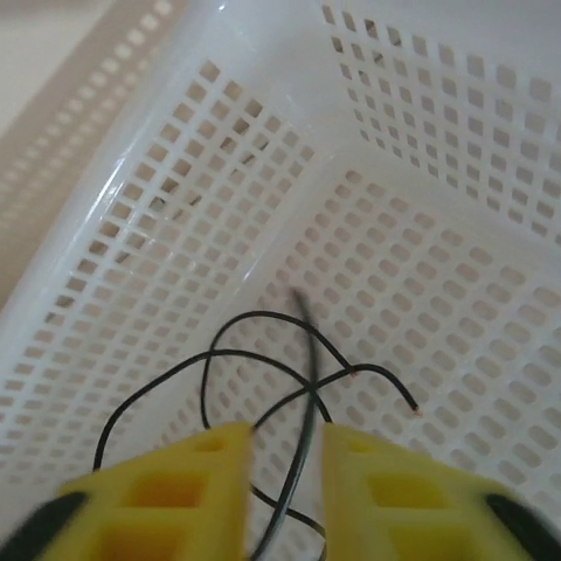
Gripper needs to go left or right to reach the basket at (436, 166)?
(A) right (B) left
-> A
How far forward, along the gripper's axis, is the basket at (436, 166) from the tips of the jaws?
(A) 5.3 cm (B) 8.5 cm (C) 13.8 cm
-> C
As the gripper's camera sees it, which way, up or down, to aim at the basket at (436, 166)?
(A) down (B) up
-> B
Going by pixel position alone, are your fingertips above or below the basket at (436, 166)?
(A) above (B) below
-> B
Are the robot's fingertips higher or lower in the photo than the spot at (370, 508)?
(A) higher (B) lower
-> A
